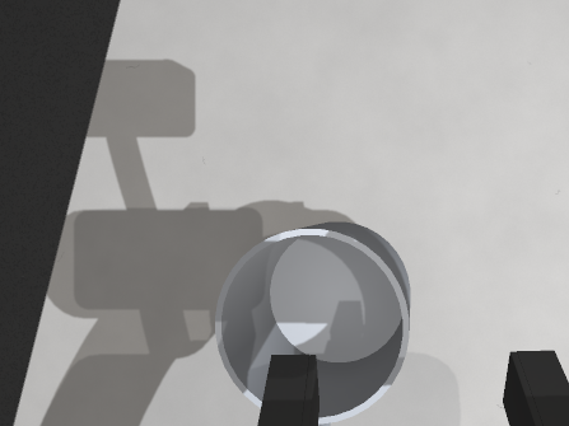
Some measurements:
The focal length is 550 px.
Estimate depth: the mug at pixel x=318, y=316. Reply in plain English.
Relative to the camera, the mug at pixel x=318, y=316 sits at a depth of 13.5 inches.

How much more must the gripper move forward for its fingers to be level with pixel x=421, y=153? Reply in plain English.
Along the tool axis, pixel x=421, y=153 sits beyond the tool tip by 8.9 inches.

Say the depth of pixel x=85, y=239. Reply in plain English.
The depth at pixel x=85, y=239 is 14.1 inches.

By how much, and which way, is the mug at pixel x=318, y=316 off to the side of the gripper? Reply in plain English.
The side offset from the fingertips to the mug at pixel x=318, y=316 works out to 1.5 inches left.

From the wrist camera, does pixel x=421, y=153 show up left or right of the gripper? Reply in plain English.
Relative to the end effector, pixel x=421, y=153 falls on the right.

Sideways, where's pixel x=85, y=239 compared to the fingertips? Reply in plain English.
The arm's lateral step to align the jaws with pixel x=85, y=239 is 7.4 inches left.

